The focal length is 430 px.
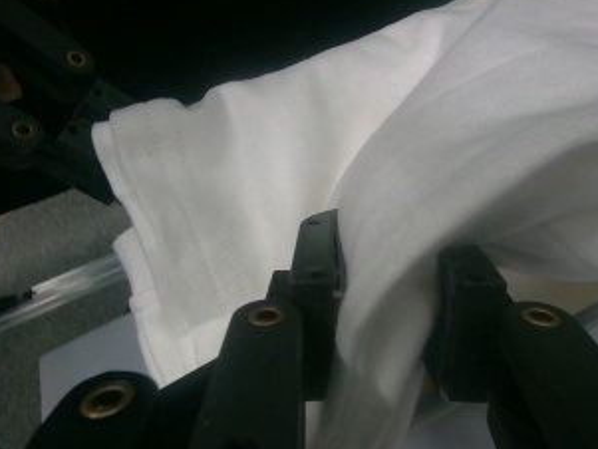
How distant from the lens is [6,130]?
0.120m

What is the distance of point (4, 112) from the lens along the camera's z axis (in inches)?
4.75

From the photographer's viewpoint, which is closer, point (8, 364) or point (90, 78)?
point (90, 78)

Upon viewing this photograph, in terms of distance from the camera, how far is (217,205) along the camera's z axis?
3.64 inches

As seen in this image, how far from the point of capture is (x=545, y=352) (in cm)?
5.8

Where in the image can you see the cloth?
(469,157)

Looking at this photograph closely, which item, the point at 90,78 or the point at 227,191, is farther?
the point at 90,78

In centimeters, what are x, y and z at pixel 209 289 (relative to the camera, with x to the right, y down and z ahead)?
(-1.7, 1.3, 8.7)

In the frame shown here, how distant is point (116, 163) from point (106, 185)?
1.72 inches

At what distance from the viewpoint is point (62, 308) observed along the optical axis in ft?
3.865

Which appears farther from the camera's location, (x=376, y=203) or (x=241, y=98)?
(x=241, y=98)

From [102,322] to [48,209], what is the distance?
0.487m

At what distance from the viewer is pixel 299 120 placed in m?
0.097

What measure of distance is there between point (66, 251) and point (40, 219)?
184 millimetres

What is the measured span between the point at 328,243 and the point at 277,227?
13 millimetres

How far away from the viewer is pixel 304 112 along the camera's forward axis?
0.098m

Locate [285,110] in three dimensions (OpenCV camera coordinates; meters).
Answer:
(-0.003, -0.026, 0.098)

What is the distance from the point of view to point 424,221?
0.245ft
